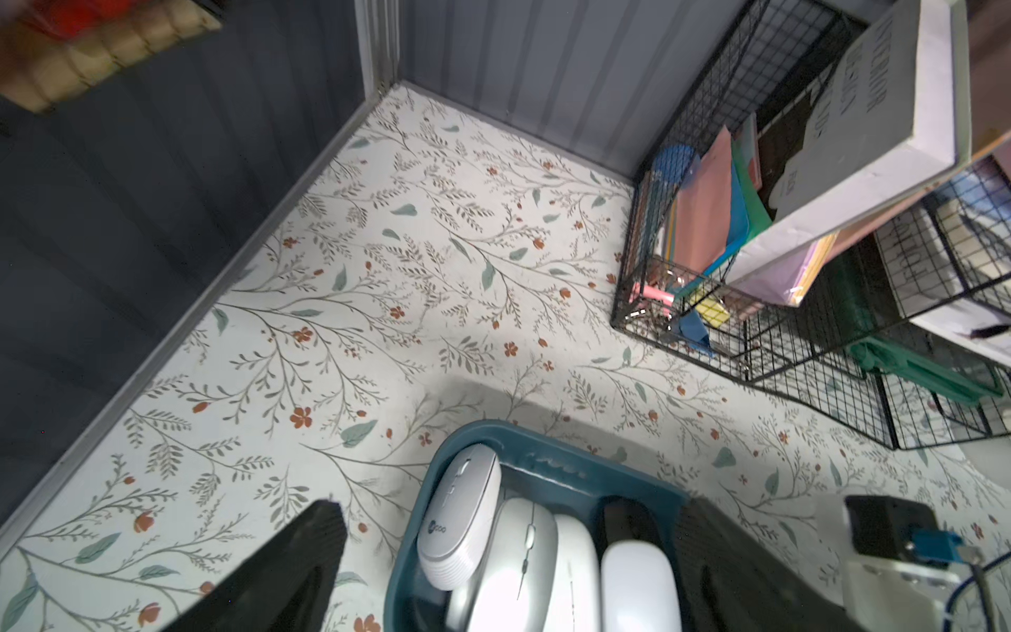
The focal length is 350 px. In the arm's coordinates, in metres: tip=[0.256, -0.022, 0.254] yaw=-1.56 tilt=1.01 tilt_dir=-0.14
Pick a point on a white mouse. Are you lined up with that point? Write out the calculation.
White mouse: pixel (458, 521)
Going straight down, the gripper lands at: (451, 526)
Offset right in the picture ≈ 0.004 m
Offset up in the picture ≈ 0.003 m
Picture right, in the arm's axes = (cos(yaw), sin(yaw)) = (cos(-1.56), sin(-1.56)) = (0.011, -1.000)
Picture up, in the arm's axes = (-sin(yaw), cos(yaw)) = (1.000, 0.011)
Move = offset right × picture right + offset up × picture up = 0.004 × (0.011, -1.000) + 0.003 × (1.000, 0.011) = (0.003, -0.004) m
New position = tip + move = (0.256, -0.022) + (0.003, -0.004) = (0.259, -0.026) m
Length of the move = √(0.003² + (-0.004)²) = 0.005 m
Lined up (within 0.02 m)? 0.005 < 0.02, so yes
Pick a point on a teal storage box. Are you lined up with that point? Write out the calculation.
Teal storage box: pixel (556, 475)
Going straight down, the gripper lands at: (451, 526)
Offset right in the picture ≈ 0.100 m
Offset up in the picture ≈ 0.040 m
Picture right, in the arm's axes = (cos(yaw), sin(yaw)) = (cos(-1.56), sin(-1.56)) = (0.011, -1.000)
Picture up, in the arm's axes = (-sin(yaw), cos(yaw)) = (1.000, 0.011)
Move = offset right × picture right + offset up × picture up = 0.100 × (0.011, -1.000) + 0.040 × (1.000, 0.011) = (0.041, -0.100) m
New position = tip + move = (0.256, -0.022) + (0.041, -0.100) = (0.297, -0.122) m
Length of the move = √(0.041² + (-0.100)²) = 0.108 m
Lined up (within 0.02 m)? 0.108 ≥ 0.02, so no
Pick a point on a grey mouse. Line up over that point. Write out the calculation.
Grey mouse: pixel (514, 591)
Going straight down, the gripper lands at: (451, 526)
Offset right in the picture ≈ 0.043 m
Offset up in the picture ≈ -0.032 m
Picture right, in the arm's axes = (cos(yaw), sin(yaw)) = (cos(-1.56), sin(-1.56)) = (0.011, -1.000)
Picture up, in the arm's axes = (-sin(yaw), cos(yaw)) = (1.000, 0.011)
Move = offset right × picture right + offset up × picture up = 0.043 × (0.011, -1.000) + (-0.032) × (1.000, 0.011) = (-0.032, -0.043) m
New position = tip + move = (0.256, -0.022) + (-0.032, -0.043) = (0.224, -0.065) m
Length of the move = √((-0.032)² + (-0.043)²) = 0.054 m
Lined up before moving (within 0.02 m)? 0.054 ≥ 0.02, so no
